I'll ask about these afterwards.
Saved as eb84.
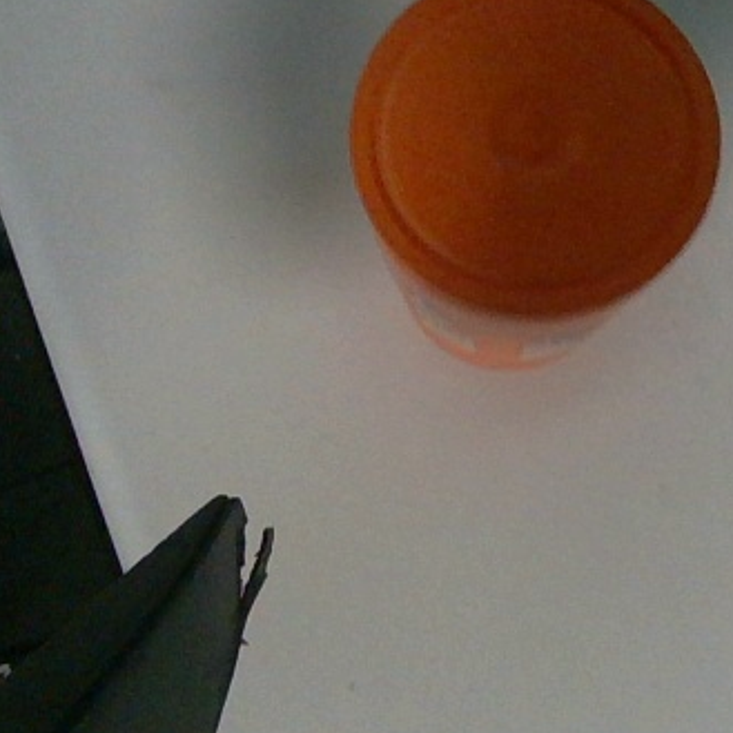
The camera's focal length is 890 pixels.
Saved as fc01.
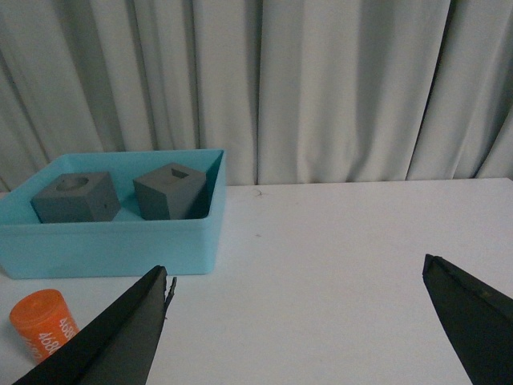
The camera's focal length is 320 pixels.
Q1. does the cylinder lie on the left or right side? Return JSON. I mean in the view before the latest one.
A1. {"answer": "right"}

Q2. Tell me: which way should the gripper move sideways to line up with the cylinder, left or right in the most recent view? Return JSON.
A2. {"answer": "left"}

